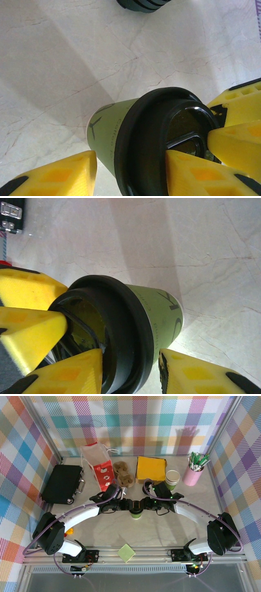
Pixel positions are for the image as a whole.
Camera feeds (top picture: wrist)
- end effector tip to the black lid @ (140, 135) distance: 1.7 centimetres
